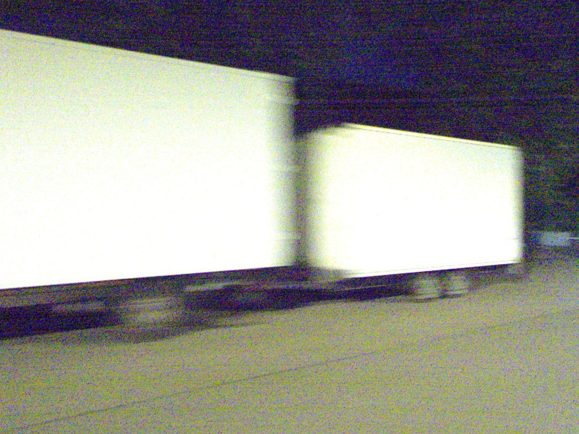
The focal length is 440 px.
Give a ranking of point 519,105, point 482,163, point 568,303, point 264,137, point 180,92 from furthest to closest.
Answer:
point 519,105, point 482,163, point 568,303, point 264,137, point 180,92

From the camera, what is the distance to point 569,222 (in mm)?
18834

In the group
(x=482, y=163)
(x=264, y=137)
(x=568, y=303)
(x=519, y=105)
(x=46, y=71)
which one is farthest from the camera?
(x=519, y=105)

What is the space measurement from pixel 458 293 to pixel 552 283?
2.68 meters

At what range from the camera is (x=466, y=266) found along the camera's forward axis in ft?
26.6

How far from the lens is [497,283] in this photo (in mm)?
9063

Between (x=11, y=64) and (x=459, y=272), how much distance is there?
732 cm

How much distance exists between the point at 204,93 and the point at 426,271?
474 centimetres

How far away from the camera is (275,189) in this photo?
577 cm

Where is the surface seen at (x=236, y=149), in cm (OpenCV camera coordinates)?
(-66, -82, 548)

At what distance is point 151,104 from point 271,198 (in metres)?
1.87

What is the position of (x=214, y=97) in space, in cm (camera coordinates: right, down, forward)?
(-92, -141, 530)

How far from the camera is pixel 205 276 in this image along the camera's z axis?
5.87 metres

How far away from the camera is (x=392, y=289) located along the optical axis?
8274 millimetres

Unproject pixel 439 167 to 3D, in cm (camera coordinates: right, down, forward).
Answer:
(254, -81, 752)

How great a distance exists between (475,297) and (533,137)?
941 centimetres

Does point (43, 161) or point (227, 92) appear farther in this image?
point (227, 92)

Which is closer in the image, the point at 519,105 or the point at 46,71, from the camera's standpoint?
the point at 46,71

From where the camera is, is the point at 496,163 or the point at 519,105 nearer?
the point at 496,163

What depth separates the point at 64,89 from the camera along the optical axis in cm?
446

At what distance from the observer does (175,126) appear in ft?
16.6

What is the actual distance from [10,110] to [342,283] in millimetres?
4836

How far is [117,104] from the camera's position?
15.6 ft
